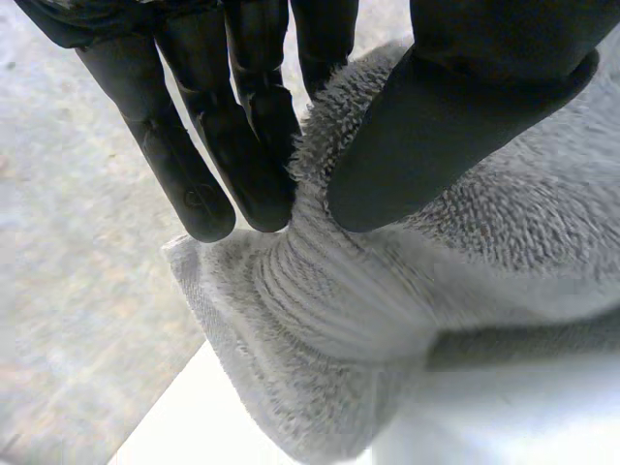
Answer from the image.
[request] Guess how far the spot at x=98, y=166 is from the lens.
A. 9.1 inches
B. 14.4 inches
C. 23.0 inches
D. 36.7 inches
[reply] C.
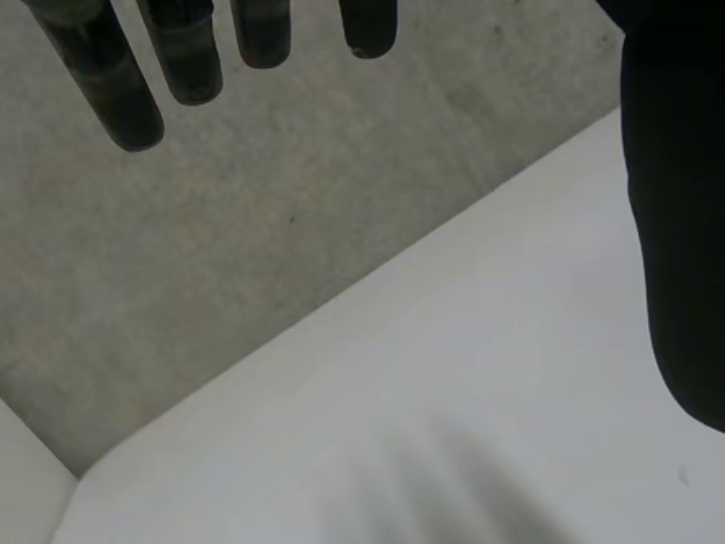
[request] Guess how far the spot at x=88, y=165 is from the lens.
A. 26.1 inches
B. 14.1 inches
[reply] A.
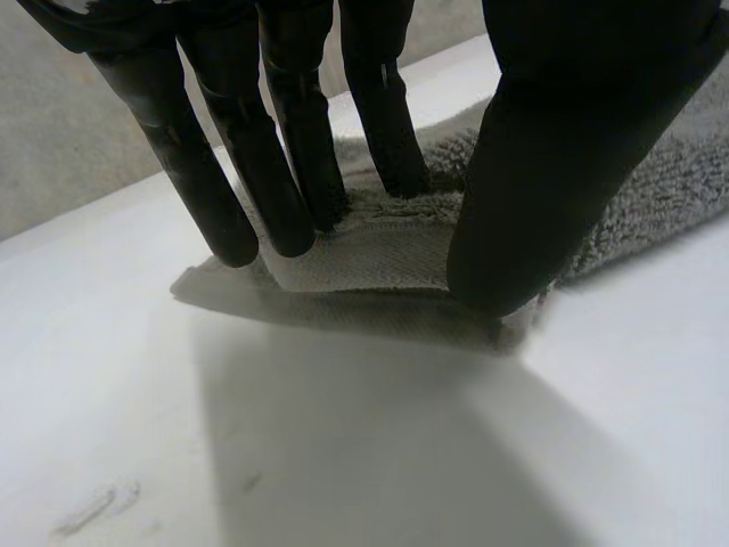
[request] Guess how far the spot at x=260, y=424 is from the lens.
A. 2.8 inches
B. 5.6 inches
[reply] B.
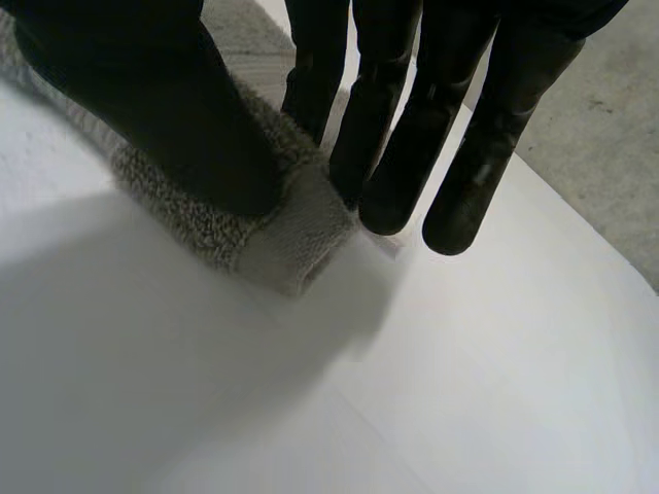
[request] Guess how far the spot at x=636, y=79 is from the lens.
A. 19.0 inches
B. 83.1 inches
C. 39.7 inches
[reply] A.
